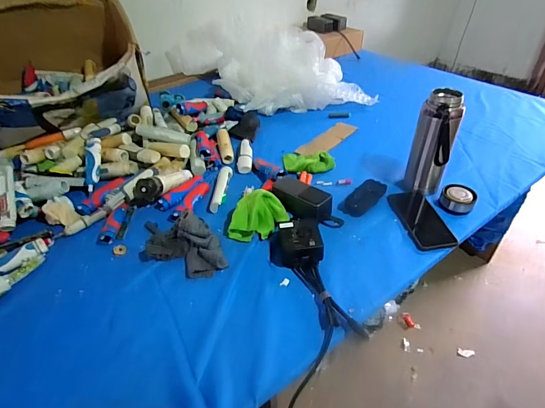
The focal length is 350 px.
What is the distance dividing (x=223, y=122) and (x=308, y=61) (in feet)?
1.083

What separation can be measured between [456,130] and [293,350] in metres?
0.513

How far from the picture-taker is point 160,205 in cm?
75.2

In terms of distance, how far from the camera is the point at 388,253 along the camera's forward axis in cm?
63.4

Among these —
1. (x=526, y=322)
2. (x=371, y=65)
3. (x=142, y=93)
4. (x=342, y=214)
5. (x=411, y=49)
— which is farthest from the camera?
(x=411, y=49)

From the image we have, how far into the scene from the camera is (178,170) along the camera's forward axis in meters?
0.823

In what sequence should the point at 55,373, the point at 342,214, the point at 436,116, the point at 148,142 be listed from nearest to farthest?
the point at 55,373 → the point at 436,116 → the point at 342,214 → the point at 148,142

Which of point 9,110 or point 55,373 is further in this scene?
point 9,110

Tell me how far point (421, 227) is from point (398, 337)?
52.1 cm

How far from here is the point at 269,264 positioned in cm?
63.2

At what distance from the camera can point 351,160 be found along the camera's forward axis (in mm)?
877

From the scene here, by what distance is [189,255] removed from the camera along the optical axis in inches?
25.28

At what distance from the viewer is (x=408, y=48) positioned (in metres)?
2.109

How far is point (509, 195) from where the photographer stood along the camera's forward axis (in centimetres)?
73.7

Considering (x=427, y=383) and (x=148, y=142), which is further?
(x=427, y=383)

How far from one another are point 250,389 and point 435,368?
86.2 cm

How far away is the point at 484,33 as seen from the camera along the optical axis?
1991 millimetres

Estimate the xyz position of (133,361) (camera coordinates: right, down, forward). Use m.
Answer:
(-0.205, 0.233, 0.514)

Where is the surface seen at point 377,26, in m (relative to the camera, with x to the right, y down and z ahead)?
(0.548, -0.932, 1.819)

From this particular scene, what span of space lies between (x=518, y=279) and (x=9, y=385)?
1530 mm

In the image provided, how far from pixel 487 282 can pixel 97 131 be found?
140.2 centimetres

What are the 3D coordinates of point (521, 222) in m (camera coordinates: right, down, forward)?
(1.100, 0.083, 1.532)

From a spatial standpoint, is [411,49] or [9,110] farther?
[411,49]
